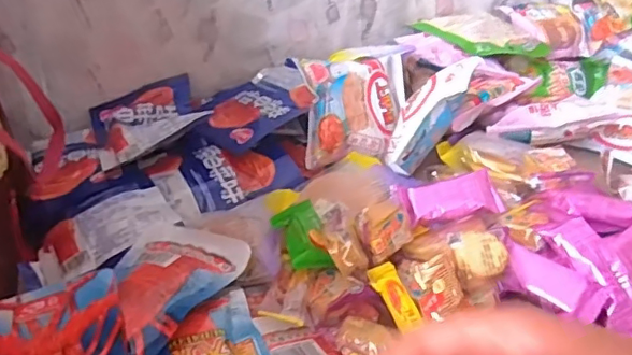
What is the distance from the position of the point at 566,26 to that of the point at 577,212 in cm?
34.6

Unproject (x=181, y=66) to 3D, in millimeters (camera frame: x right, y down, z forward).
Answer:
(-158, -130, 707)

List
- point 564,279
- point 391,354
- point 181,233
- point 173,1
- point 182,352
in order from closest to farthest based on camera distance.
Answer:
point 391,354
point 182,352
point 564,279
point 181,233
point 173,1

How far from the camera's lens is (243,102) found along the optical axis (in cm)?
65.8

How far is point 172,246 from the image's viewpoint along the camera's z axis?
1.610 feet

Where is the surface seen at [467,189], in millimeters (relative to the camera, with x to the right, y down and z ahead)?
(129, 11, 518)

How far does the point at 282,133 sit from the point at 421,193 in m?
0.182

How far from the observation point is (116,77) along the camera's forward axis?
690 mm

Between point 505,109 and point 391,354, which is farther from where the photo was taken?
point 505,109

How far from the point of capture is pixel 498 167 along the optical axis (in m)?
0.549

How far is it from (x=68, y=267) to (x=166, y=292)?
0.370 feet

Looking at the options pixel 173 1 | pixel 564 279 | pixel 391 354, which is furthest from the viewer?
pixel 173 1

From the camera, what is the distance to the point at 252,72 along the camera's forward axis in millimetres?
728

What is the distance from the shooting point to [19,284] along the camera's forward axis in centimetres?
49.9

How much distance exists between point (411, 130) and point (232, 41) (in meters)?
0.279

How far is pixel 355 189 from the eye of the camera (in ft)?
1.819

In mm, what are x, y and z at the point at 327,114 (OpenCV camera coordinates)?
(11, -63, 605)

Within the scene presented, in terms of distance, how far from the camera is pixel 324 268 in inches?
18.91

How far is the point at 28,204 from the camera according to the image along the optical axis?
0.556m

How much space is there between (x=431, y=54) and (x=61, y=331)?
1.519 ft

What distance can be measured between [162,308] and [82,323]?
54mm

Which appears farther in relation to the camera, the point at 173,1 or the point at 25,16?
the point at 173,1
